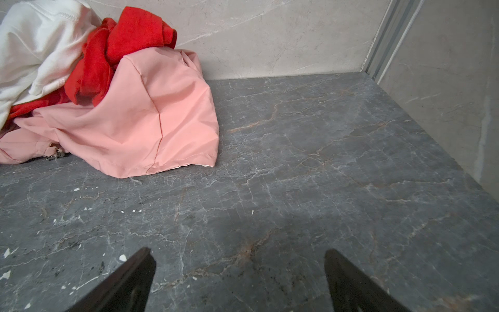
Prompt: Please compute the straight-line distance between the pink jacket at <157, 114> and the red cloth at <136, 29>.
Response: ~4.0 inches

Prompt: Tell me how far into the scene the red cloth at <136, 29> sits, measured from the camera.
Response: ~8.9 inches

